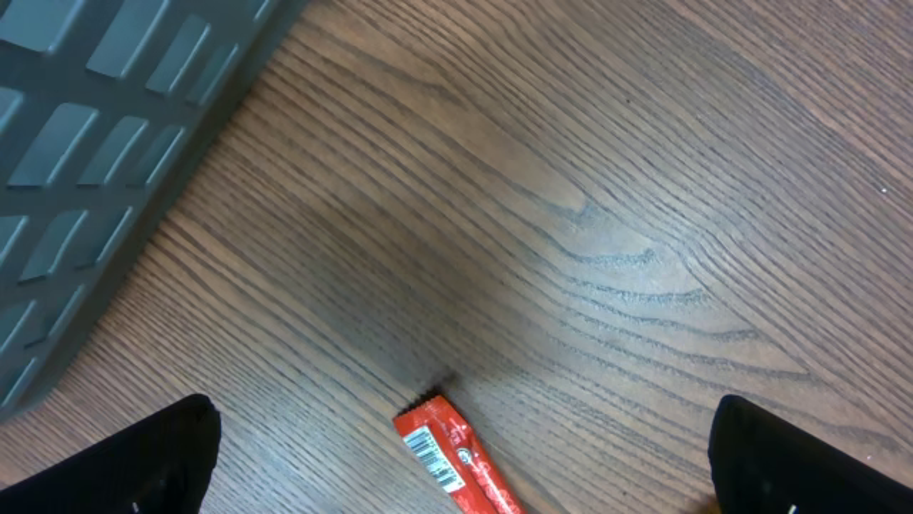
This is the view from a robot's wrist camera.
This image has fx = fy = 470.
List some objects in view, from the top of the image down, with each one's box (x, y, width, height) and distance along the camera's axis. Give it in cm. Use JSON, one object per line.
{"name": "gray plastic basket", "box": [0, 0, 305, 420], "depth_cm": 13.7}
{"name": "red packet", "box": [394, 395, 130, 119], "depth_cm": 21.8}

